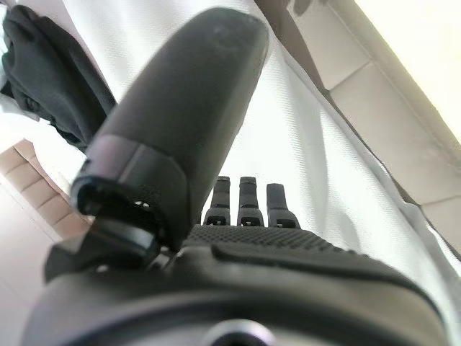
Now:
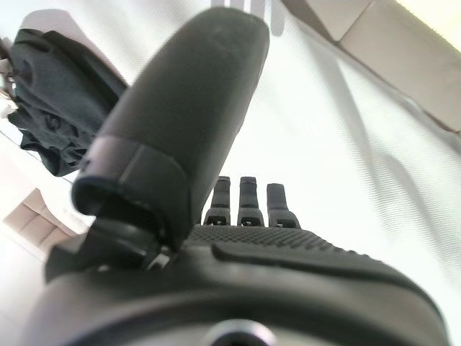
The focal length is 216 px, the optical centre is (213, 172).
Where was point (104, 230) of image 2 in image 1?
on the gripper
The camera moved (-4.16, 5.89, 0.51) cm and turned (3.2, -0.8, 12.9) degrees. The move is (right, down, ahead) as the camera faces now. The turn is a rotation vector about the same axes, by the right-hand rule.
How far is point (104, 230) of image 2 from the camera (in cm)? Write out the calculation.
Same point in image 1: it moves with the camera, so can't triangulate
Depth by eye ≈ 5.2 cm
